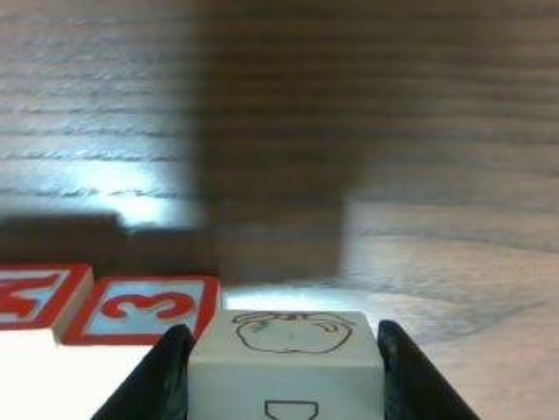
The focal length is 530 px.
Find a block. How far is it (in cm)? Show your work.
Position in the image: (286, 412)
Opposite edges: (189, 390), (382, 390)
Size in the image = 382 - 189 = 193 px
Real size ≈ 2.9 cm
Distance from the camera = focal length * real size / size in the image = 530 * 2.9 / 193 = 8.0 cm
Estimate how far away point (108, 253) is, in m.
0.126
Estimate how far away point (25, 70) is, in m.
0.115
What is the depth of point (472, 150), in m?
0.123
